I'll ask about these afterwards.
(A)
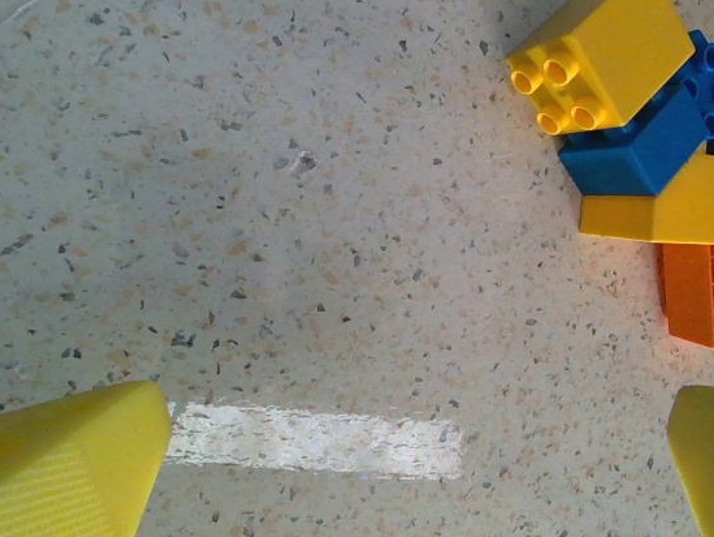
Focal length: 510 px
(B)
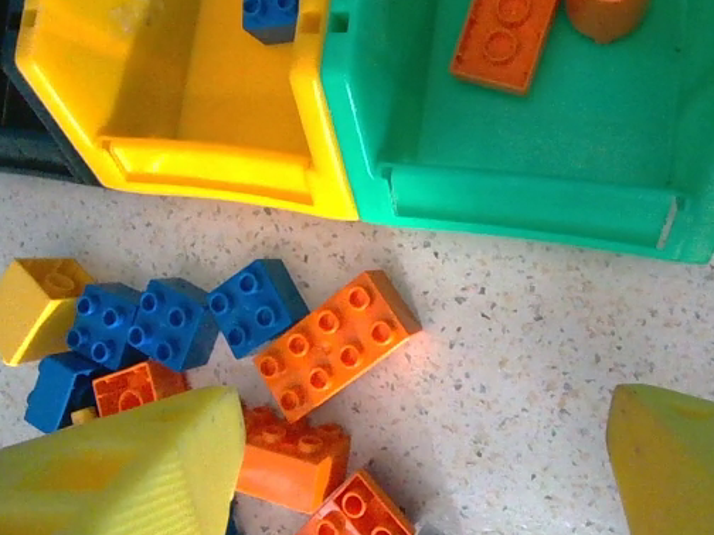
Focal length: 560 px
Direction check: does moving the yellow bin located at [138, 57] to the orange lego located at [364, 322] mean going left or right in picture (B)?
right

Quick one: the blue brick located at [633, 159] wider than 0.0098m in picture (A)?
Yes.

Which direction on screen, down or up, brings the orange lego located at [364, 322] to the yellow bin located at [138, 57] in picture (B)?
up

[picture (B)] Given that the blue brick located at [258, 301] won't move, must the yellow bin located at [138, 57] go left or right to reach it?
right

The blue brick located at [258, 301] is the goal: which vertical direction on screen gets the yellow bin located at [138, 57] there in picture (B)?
down

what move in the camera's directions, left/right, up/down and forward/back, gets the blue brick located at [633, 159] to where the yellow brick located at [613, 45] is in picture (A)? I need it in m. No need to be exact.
left: 0.01, up: 0.03 and back: 0.01

